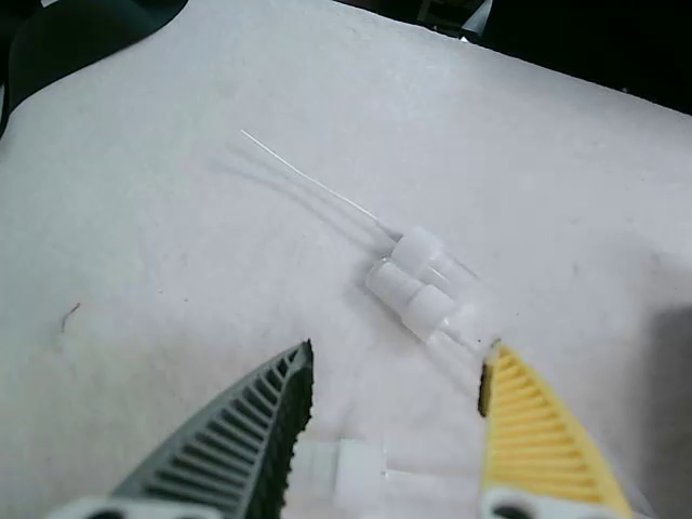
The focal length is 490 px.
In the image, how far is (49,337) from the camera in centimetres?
20.3

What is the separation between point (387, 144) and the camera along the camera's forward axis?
31.1cm

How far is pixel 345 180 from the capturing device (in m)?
0.285

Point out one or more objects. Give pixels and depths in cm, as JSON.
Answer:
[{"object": "desk", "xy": [161, 271], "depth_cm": 23.0}]

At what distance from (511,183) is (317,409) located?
0.189 metres

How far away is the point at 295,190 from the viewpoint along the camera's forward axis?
27.4 cm

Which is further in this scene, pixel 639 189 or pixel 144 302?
pixel 639 189

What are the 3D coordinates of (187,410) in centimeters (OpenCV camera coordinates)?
(-6.3, 5.8, 19.3)

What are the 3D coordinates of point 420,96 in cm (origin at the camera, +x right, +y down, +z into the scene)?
(5.2, -11.7, 34.7)

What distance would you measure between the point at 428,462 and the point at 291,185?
6.34 inches

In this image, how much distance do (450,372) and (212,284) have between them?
0.382 feet

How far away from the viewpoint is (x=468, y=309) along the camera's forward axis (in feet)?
0.787

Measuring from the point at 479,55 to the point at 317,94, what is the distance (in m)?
0.145

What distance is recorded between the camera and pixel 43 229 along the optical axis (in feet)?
0.770

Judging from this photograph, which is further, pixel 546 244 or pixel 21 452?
pixel 546 244

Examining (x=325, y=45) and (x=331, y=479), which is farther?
(x=325, y=45)

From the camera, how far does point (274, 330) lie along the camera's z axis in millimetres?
219

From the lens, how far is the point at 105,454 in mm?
179
